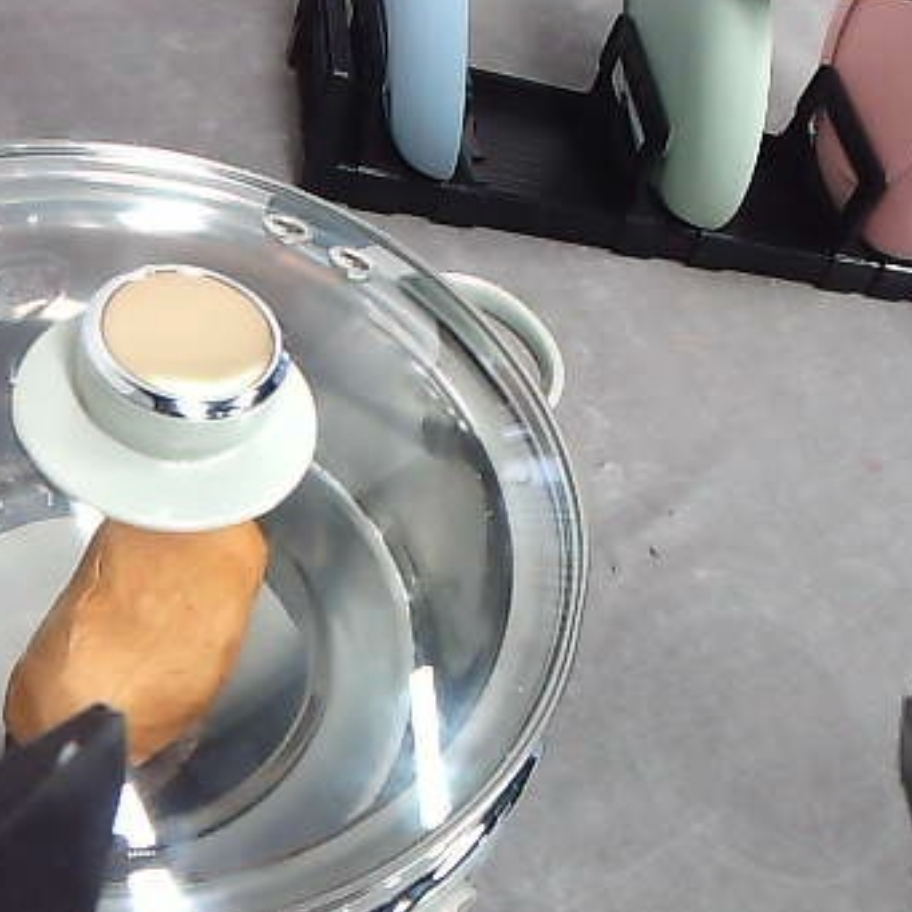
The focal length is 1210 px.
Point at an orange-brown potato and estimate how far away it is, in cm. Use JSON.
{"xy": [143, 632], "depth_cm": 33.0}
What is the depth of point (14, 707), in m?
0.335
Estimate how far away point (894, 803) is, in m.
0.514
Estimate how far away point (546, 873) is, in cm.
44.1
